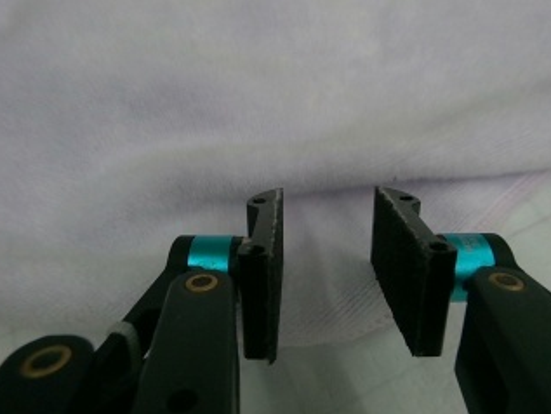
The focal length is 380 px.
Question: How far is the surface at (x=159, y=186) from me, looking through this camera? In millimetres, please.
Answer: approx. 122 millimetres

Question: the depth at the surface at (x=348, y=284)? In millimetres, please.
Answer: approx. 113 millimetres

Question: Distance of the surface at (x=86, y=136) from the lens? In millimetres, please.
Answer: approx. 146 millimetres

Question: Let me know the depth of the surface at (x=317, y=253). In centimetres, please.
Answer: approx. 11.8 centimetres

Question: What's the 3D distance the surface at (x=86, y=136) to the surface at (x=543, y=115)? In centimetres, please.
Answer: approx. 17.0 centimetres

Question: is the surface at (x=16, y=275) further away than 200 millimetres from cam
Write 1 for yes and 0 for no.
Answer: 0

